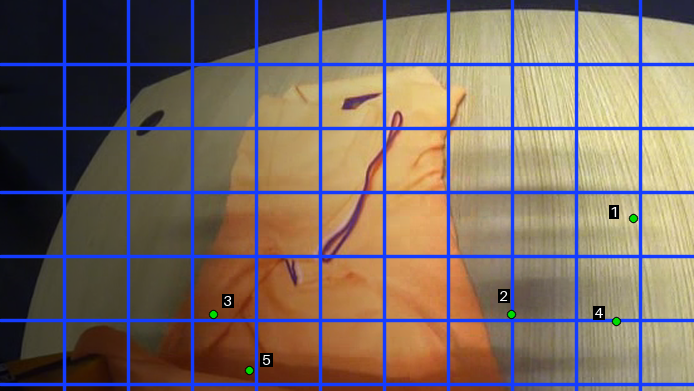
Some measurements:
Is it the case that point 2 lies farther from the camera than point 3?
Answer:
no
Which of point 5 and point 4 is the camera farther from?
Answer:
point 5
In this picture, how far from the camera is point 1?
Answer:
around 230mm
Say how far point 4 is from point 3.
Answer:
around 274mm
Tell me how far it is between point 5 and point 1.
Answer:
around 292mm
